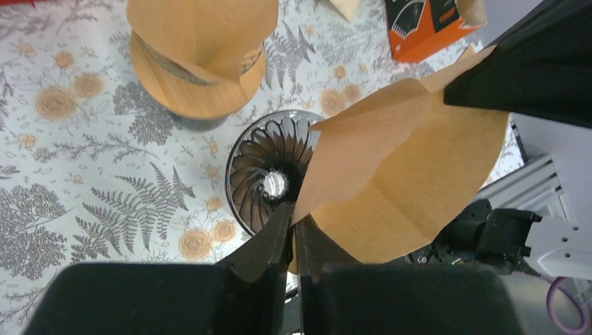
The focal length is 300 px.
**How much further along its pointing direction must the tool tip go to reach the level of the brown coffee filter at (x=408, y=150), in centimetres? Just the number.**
2.7

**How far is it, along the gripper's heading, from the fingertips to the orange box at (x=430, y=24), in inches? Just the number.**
14.4

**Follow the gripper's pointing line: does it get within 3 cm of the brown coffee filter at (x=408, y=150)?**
No

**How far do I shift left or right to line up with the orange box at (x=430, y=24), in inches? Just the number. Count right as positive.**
+7.8

